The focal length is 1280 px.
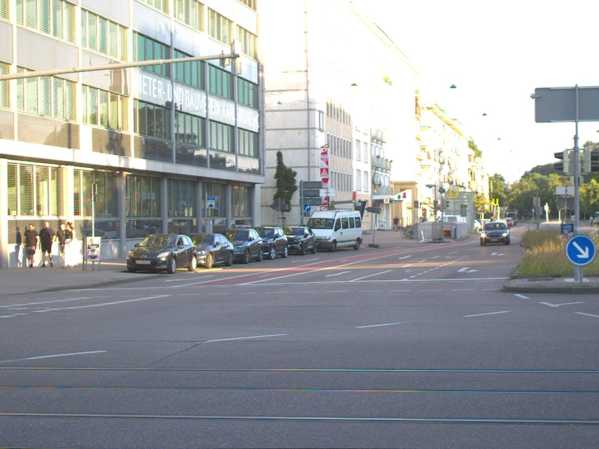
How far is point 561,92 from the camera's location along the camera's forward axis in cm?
3098

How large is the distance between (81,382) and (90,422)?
235cm

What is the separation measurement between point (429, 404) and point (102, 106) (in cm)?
4819

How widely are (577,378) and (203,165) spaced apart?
59.9 meters

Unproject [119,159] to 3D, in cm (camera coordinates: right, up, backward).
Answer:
(-814, 291, -5786)

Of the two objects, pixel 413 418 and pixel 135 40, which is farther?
pixel 135 40

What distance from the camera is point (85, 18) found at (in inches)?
2169

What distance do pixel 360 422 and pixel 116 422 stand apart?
5.94ft

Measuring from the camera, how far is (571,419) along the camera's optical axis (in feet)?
31.0

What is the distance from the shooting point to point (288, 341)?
15603 mm

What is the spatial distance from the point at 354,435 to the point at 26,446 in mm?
2226

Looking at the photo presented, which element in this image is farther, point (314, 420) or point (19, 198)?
point (19, 198)

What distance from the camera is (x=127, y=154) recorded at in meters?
58.9

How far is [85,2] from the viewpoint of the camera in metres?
54.9

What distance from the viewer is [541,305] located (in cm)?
2262

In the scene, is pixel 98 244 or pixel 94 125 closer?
pixel 98 244

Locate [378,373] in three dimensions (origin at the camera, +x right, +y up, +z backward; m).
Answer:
(0.76, -1.44, -12.46)

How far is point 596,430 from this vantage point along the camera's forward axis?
9.00 meters

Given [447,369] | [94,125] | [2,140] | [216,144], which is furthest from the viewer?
[216,144]

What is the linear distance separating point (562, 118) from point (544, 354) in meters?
18.1

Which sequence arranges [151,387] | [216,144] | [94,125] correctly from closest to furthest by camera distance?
[151,387], [94,125], [216,144]

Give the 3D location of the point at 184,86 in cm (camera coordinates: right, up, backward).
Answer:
(-615, 727, -6826)

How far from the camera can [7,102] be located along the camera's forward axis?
155 feet
